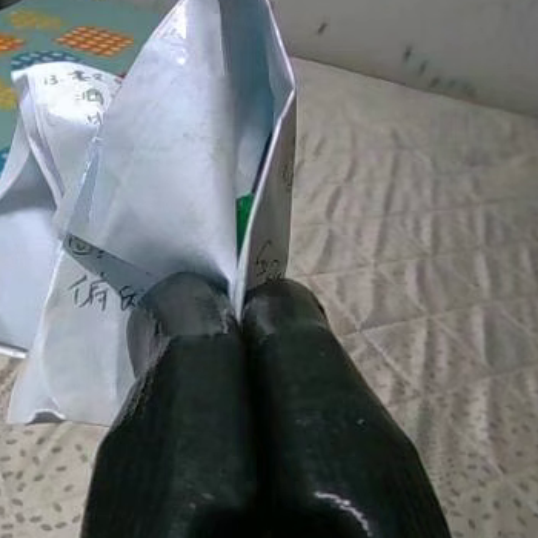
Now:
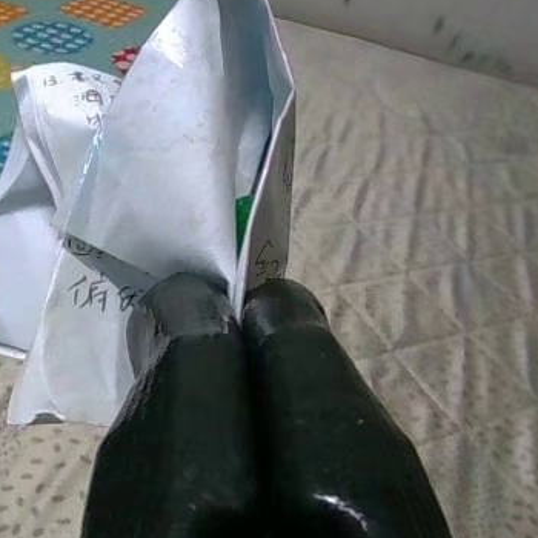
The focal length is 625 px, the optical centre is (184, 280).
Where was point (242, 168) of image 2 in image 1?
moved
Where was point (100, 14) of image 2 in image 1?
[92, 45]
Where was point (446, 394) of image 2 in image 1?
[409, 366]
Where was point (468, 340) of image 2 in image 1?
[430, 321]
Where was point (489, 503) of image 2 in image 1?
[446, 455]
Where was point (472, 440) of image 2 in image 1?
[432, 404]
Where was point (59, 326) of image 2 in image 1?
moved
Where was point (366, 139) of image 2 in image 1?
[339, 152]
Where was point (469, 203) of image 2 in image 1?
[434, 207]
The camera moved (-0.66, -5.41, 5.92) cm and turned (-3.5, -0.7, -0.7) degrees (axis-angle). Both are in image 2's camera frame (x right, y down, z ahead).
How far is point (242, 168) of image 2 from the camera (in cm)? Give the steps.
In image 1: it moved, so can't triangulate
Depth ≈ 10.9 cm
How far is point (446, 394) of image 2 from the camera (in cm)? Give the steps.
In image 1: (409, 366)
Lens distortion: small
Corrected for the turn = (409, 366) rotated by (3.5, 0.7, 0.7) degrees = (415, 330)
Shift in y = 330 − 394 = -64 px
Pixels from centre = 330 − 280 = 50 px
Depth = (focal length × move down − pixels from centre × move ahead) ÷ shift = (625 × (-5.41) − 50 × 5.92) ÷ (-64) = (-3381.25 − 296) ÷ (-64) = -3677.25 ÷ (-64) = 57.5 cm
